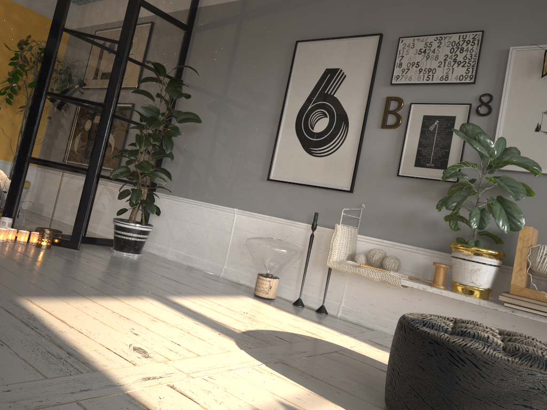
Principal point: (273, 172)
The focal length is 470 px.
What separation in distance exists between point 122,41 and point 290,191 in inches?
74.6

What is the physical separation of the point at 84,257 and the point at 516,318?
9.78 feet

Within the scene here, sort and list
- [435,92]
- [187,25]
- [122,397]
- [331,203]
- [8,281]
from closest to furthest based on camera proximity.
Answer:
[122,397]
[8,281]
[435,92]
[331,203]
[187,25]

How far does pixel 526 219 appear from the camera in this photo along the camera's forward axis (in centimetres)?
277

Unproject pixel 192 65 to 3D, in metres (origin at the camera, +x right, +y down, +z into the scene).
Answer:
(-0.84, -1.12, 4.93)

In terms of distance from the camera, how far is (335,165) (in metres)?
3.61

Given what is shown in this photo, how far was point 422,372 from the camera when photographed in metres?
1.50

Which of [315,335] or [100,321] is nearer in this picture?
[100,321]

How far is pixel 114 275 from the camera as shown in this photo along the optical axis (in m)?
3.15

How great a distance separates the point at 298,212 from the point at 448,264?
122 cm

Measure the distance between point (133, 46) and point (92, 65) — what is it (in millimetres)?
684

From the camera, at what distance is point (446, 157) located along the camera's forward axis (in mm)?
3105

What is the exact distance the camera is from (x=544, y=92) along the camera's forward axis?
2825 millimetres

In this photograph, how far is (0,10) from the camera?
19.7 feet

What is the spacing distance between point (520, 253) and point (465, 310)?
0.55 m

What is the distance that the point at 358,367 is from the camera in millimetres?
2200

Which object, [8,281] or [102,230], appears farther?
[102,230]

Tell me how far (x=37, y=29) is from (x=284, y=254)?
513 centimetres

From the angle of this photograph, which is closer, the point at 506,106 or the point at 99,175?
the point at 506,106

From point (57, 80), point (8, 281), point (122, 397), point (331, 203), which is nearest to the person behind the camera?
point (122, 397)

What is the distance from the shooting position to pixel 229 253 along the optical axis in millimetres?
4114

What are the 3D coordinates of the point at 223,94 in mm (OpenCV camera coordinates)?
(-482, -758, 4560)

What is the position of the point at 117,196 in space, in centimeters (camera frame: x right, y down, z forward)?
(-151, 23, 457)
